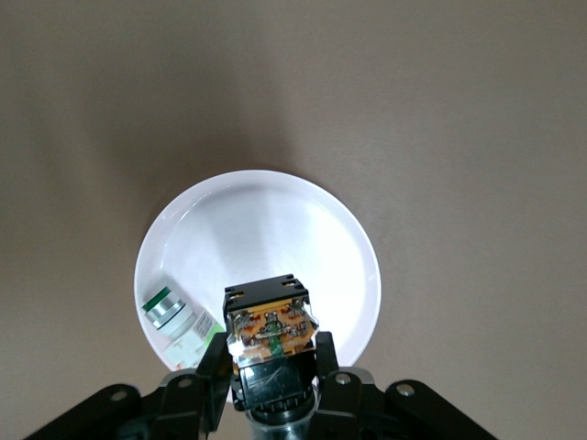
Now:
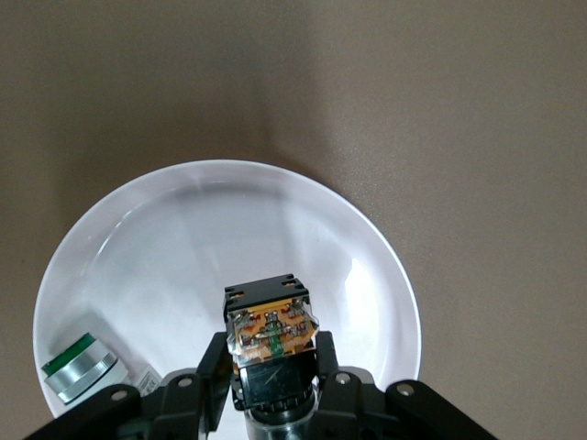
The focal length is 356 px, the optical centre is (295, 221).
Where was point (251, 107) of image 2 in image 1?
[260, 136]
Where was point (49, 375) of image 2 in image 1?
[147, 311]
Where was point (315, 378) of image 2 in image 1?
moved
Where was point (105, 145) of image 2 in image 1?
[168, 166]
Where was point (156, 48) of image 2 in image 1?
[198, 103]
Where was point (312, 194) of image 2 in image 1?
[302, 189]
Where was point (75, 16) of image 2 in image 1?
[147, 88]
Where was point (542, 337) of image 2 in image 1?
[468, 276]
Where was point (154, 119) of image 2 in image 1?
[199, 148]
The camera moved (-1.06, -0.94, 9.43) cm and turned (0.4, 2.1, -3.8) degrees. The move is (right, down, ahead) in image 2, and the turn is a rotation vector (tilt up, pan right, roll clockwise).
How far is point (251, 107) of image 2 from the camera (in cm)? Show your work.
Same point in image 1: (260, 136)
Lens distortion: small
With the camera's turn undone = (260, 136) rotated by (-0.4, -2.1, 3.8) degrees = (253, 136)
Disparity in y = 136 − 107 = 29 px
Pixels from centre = 136 − 221 = -85 px
Depth = (focal length × move down − pixels from centre × move ahead) ÷ disparity = (356 × (-0.94) − (-85) × 9.43) ÷ 29 = (-334.64 − (-801.55)) ÷ 29 = 466.91 ÷ 29 = 16.1 cm
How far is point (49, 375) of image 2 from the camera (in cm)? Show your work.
Same point in image 1: (147, 311)
Lens distortion: small
With the camera's turn undone = (147, 311) rotated by (-0.4, -2.1, 3.8) degrees = (125, 305)
Disparity in x = 125 − 49 = 76 px
Pixels from centre = 125 − 295 = -170 px
Depth = (focal length × move right − pixels from centre × move ahead) ÷ disparity = (356 × (-1.06) − (-170) × 9.43) ÷ 76 = (-377.36 − (-1603.1)) ÷ 76 = 1225.74 ÷ 76 = 16.1 cm
